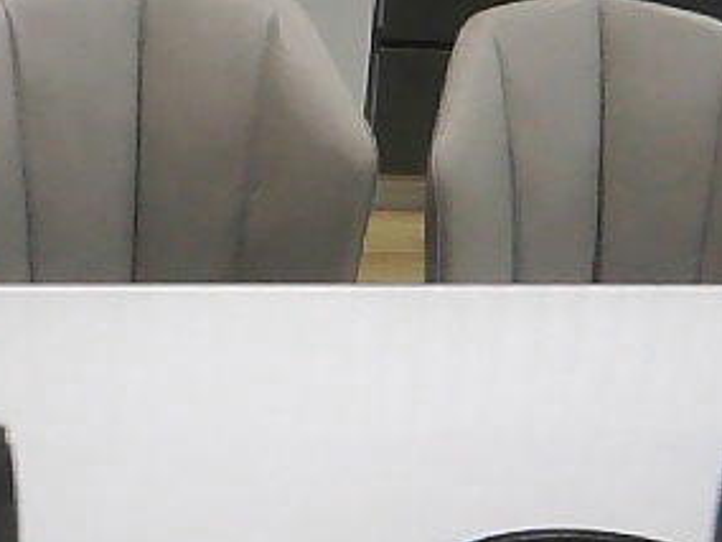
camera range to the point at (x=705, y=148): 1413 mm
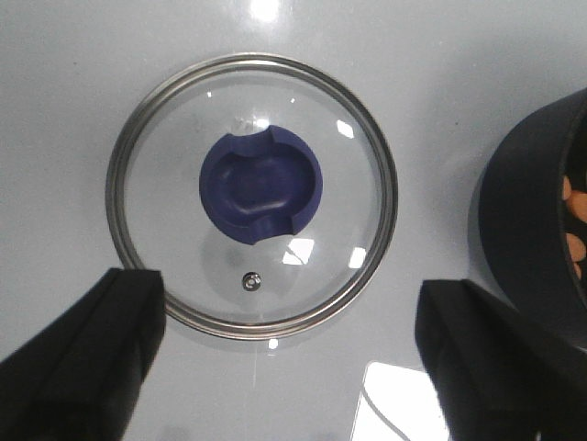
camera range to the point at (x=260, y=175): 222 mm
